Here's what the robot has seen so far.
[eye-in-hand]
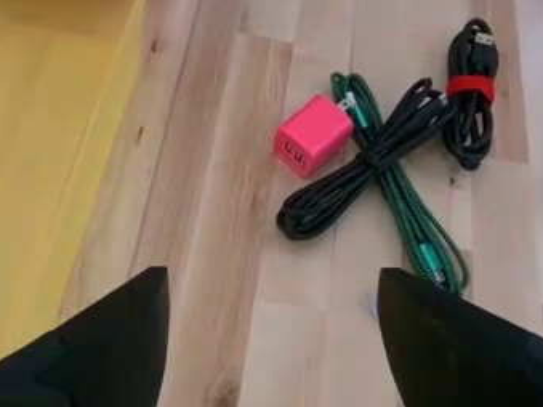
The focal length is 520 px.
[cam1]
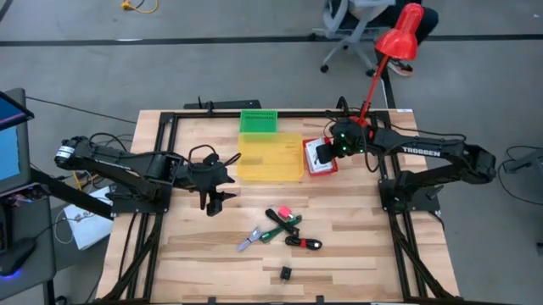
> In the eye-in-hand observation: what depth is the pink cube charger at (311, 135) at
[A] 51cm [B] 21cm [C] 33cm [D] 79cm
C
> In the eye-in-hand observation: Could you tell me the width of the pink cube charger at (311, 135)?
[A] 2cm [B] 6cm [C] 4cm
C
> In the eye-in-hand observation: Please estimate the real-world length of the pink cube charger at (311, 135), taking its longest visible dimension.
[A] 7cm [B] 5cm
A
